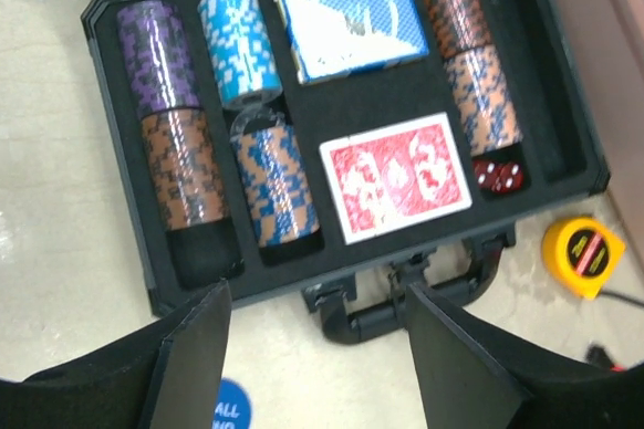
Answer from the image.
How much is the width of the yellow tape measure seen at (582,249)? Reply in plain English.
The yellow tape measure seen at (582,249) measures 0.059m across.
